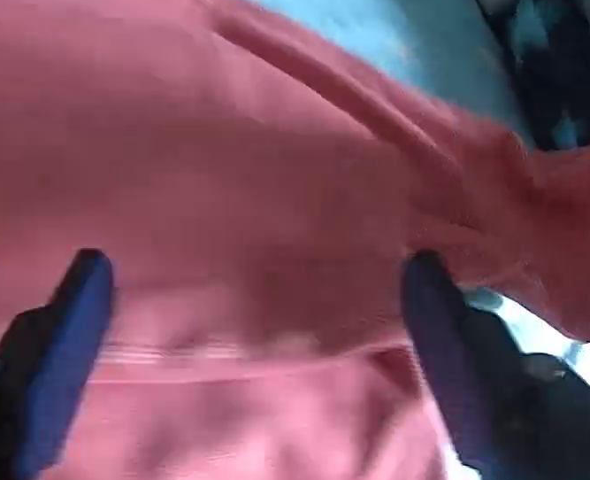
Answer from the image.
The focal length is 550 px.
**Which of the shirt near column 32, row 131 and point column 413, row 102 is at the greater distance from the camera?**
point column 413, row 102

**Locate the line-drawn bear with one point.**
line-drawn bear not visible

